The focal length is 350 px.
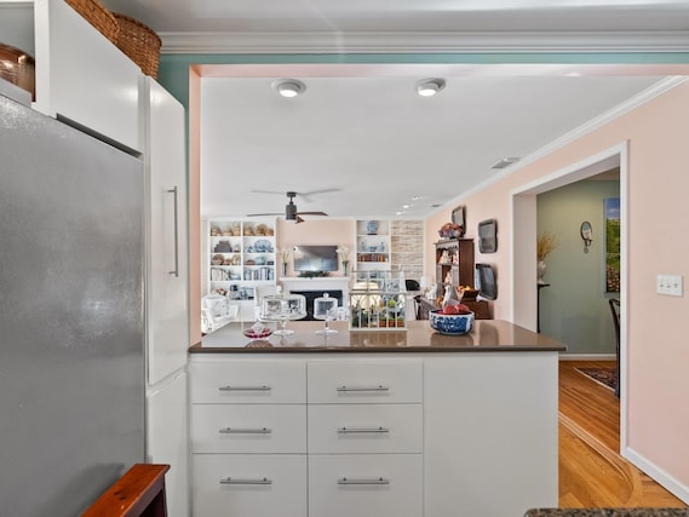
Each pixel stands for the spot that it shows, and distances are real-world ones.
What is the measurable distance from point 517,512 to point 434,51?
220cm

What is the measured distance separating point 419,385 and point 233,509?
1013 millimetres

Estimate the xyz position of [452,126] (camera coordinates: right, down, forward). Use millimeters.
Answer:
(825, -1009, 2698)

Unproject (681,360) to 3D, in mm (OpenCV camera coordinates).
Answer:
(1923, 581, 2004)

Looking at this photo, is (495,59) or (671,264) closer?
(495,59)

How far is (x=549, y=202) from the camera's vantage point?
4726mm

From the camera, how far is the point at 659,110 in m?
2.14

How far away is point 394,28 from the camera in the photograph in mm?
1683

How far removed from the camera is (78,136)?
0.94m

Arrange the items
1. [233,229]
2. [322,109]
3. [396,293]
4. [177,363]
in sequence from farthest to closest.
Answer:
1. [233,229]
2. [322,109]
3. [396,293]
4. [177,363]

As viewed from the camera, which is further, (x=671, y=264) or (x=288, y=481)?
(x=671, y=264)

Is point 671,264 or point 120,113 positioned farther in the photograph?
point 671,264

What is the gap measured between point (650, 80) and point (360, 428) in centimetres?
254

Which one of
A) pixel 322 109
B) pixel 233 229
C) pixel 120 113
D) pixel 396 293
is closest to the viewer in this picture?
pixel 120 113

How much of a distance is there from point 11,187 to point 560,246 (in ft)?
17.5

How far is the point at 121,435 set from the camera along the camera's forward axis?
115 cm

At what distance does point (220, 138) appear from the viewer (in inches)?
116

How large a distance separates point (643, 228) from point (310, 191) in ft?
12.6

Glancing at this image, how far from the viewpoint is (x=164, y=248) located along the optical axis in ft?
4.68

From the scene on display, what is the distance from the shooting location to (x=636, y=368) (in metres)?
2.32

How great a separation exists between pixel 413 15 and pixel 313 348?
5.16 feet

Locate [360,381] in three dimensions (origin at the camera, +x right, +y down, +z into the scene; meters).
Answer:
(0.07, 0.56, 1.62)

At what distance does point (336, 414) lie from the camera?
5.28ft
